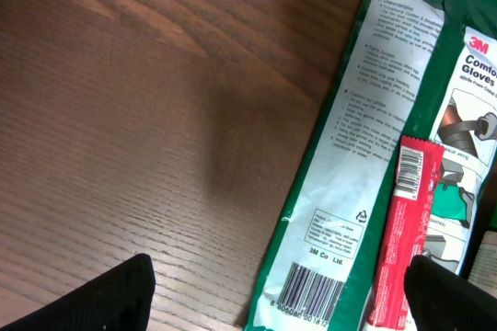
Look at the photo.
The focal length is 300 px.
between the red snack bag at (421,153) and the green pack at (437,65), the one closer to the fingertips is the red snack bag.
The move from the red snack bag at (421,153) to the black printed barcode at (310,292) in camera left/right, up/down and forward/back is 7.3 cm left, 9.0 cm down and 0.4 cm back.
